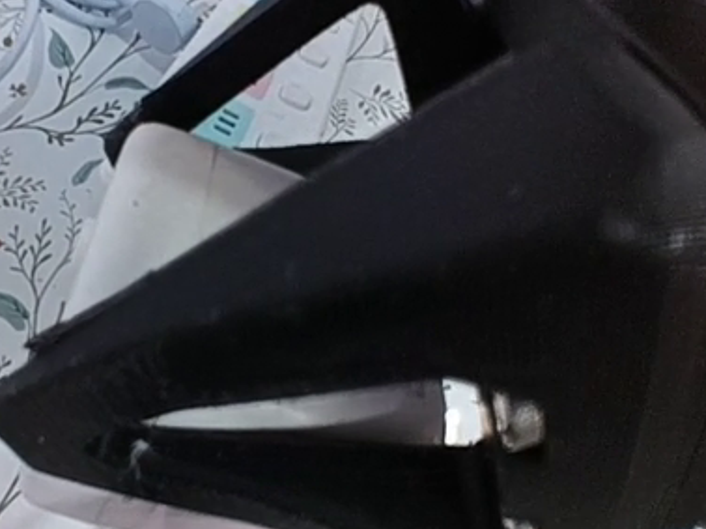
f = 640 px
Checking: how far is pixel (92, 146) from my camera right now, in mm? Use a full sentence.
From the lens, pixel (92, 146) is about 301 mm away.
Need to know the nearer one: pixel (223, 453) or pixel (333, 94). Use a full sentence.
Between pixel (223, 453) and pixel (333, 94), the one that comes first in depth is pixel (223, 453).
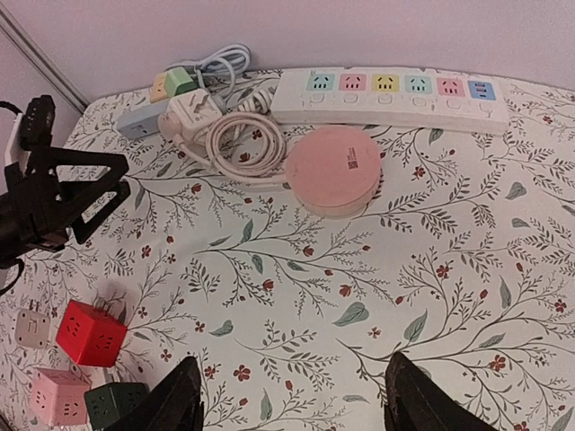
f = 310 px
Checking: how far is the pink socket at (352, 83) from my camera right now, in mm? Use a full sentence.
From the lens, the pink socket at (352, 83) is about 360 mm away.
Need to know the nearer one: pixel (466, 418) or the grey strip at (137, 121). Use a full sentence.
Between pixel (466, 418) and the grey strip at (137, 121), the one that comes first in depth is pixel (466, 418).
